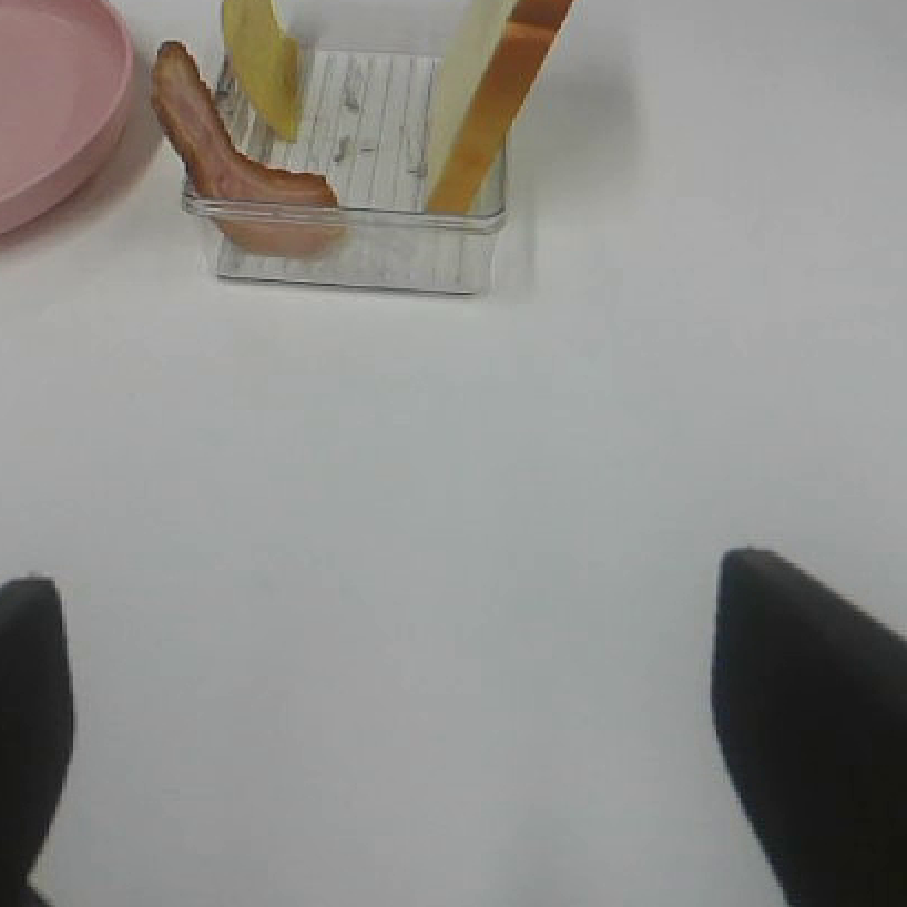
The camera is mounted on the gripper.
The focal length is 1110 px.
Q1. In the direction the gripper is pointing, how far off is the bacon strip @ column 225, row 176 in m? Number only.
A1. 0.352

Q2. Which way should the end effector shift to line up with the bacon strip @ column 225, row 176, left or right?
A2. left

